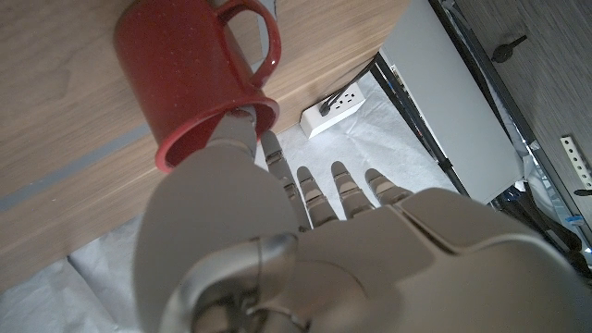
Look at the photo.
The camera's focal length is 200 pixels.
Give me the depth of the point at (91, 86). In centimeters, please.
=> 14.8 cm
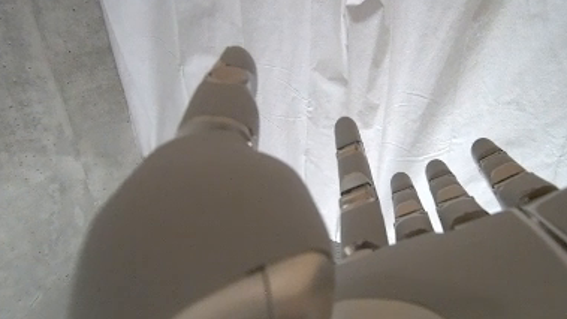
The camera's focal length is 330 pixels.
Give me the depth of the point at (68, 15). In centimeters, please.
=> 101.7 cm
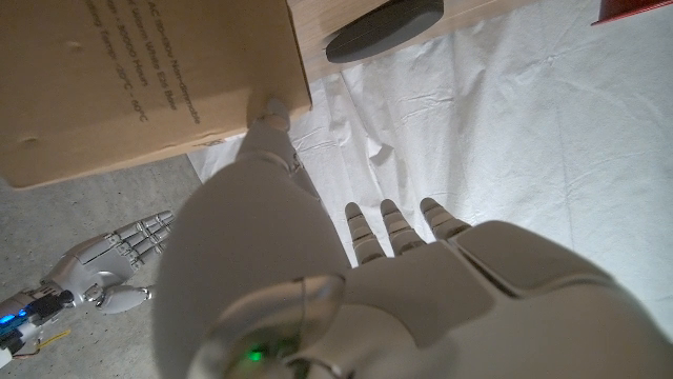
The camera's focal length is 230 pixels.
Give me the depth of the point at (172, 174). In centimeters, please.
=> 91.4 cm
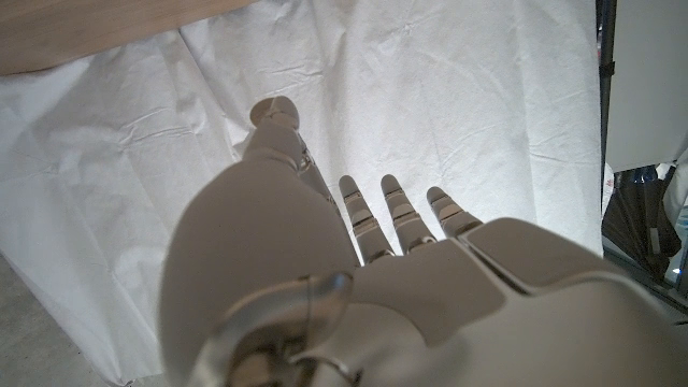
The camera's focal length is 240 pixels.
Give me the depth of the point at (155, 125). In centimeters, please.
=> 58.7 cm
